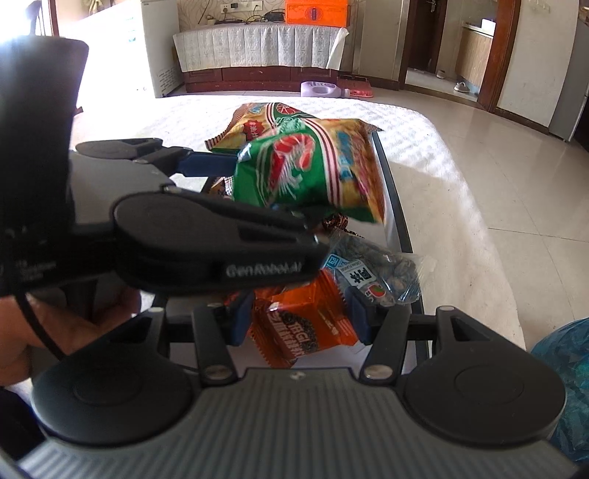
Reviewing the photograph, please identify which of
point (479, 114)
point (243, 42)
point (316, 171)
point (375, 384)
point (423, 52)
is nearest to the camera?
point (375, 384)

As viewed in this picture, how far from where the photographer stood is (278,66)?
1683mm

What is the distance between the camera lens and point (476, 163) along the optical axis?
52.65 inches

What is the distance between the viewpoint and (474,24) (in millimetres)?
2253

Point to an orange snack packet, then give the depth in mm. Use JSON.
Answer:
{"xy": [302, 332], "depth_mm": 116}

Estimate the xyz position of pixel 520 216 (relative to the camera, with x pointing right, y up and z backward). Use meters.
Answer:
(1.114, 0.045, -1.041)

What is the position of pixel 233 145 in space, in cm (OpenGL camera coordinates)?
(-6.1, 7.4, -24.1)

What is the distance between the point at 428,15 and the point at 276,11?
2.170 meters

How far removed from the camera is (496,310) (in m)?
0.187

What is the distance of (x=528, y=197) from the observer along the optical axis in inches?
45.60

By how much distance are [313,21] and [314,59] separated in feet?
0.930

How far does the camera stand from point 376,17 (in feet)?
5.304

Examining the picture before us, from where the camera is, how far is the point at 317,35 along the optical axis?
146.9cm

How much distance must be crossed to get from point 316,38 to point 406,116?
145.0 cm

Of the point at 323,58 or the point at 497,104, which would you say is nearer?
the point at 323,58

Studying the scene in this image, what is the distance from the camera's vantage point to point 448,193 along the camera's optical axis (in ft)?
0.980

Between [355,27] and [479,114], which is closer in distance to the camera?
[355,27]

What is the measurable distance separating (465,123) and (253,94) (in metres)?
1.634
